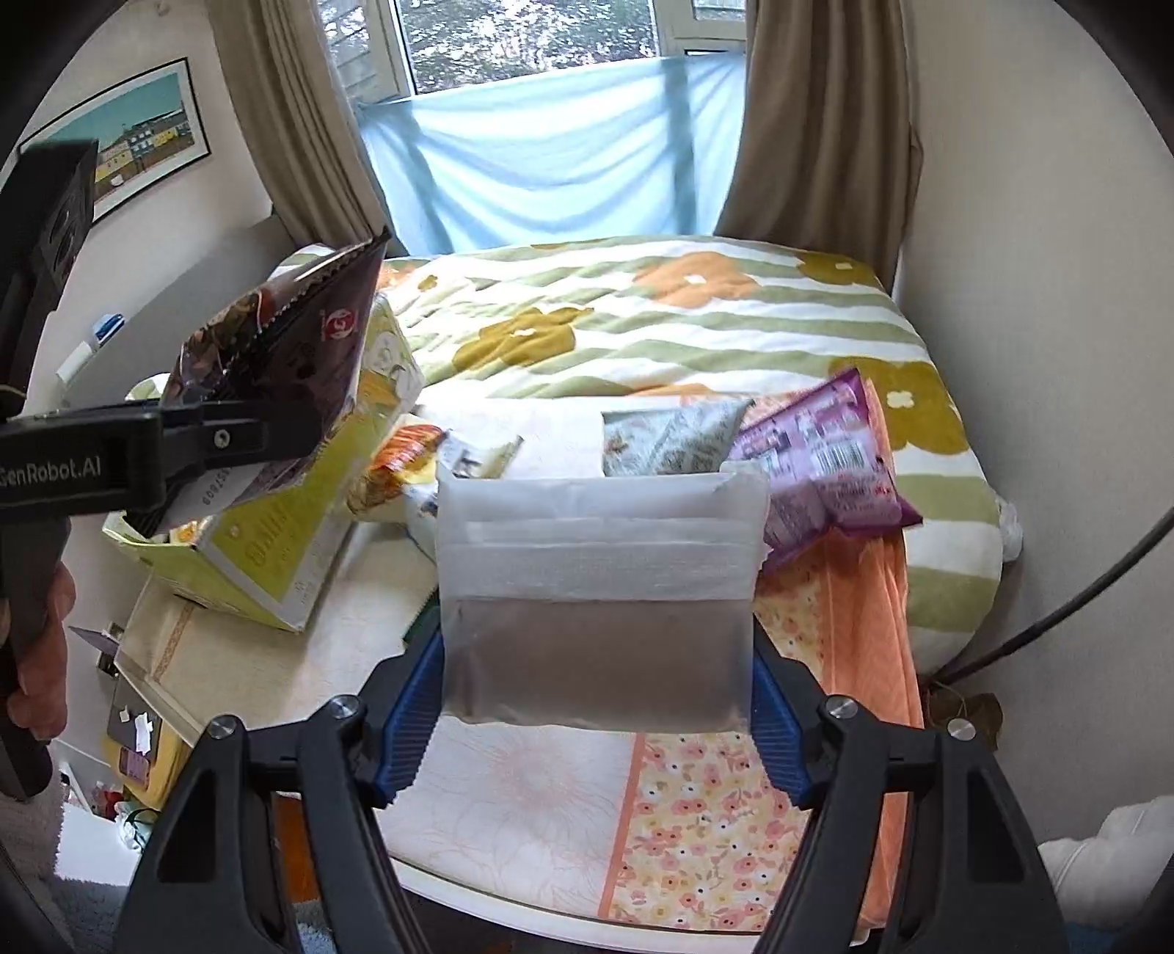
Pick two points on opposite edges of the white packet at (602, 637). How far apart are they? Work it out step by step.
Physical span ≈ 5.8 cm
Opposite edges: (602, 478), (602, 729)
Apparent span = 729 - 478 = 251 px
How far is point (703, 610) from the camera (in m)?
0.09
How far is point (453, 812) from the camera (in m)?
0.21
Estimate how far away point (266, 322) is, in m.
0.10
